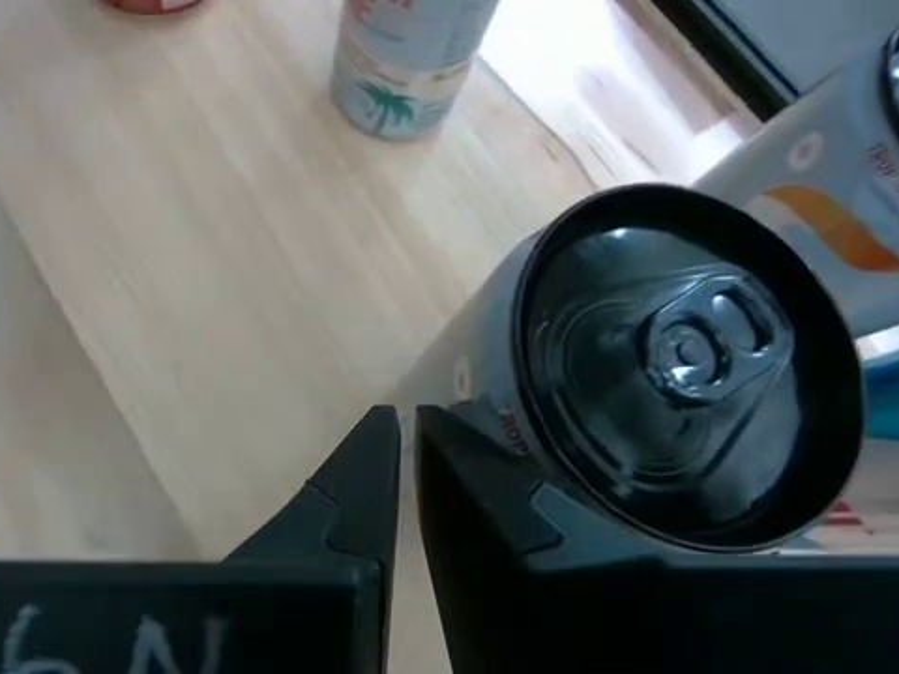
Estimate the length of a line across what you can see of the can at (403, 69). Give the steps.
True size ≈ 5.7 cm
Endpoints: (334, 69), (469, 69)
Size in the image = 469 − 334 = 135 px
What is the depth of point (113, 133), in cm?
25.6
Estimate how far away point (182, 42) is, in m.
0.275
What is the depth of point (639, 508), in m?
0.086
